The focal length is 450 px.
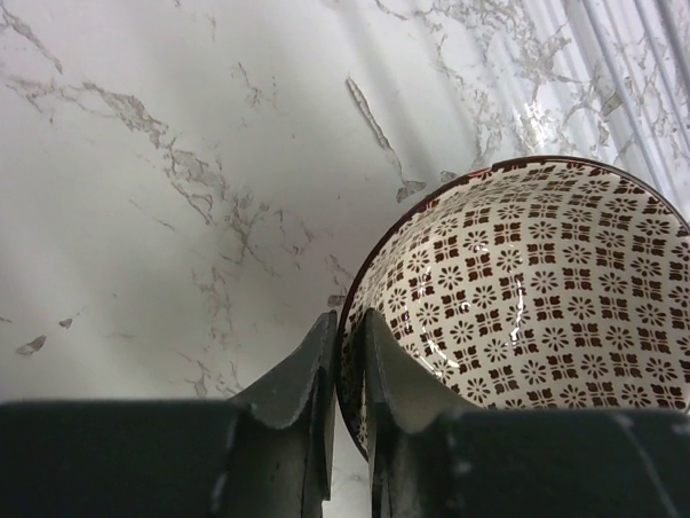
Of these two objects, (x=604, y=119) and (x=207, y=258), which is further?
(x=604, y=119)

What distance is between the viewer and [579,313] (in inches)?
6.58

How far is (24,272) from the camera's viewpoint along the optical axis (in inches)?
7.10

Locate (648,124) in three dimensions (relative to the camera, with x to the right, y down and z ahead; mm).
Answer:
(165, -73, 238)

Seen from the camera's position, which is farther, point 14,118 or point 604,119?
point 604,119

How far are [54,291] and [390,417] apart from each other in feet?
0.567

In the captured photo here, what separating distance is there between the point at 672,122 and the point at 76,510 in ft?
0.999

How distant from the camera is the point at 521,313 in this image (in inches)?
6.97

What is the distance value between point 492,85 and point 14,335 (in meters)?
0.238

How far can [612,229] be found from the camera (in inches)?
5.84

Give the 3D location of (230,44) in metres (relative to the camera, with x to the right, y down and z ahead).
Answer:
(-0.048, -0.091, 0.191)

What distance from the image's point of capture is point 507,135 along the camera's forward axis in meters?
0.221

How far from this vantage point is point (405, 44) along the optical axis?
207mm

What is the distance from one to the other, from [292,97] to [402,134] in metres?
0.053

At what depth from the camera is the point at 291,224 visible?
202mm

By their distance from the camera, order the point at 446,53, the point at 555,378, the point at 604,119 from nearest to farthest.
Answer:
1. the point at 555,378
2. the point at 446,53
3. the point at 604,119

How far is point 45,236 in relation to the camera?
18.1cm

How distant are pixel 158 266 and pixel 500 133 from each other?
0.562 ft

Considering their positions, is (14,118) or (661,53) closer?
(14,118)

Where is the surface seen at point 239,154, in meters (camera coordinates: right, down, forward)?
(-0.045, -0.045, 0.195)

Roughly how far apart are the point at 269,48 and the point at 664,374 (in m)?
0.197

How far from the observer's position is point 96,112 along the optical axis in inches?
7.17

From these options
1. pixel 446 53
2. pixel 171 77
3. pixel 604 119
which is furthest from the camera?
pixel 604 119
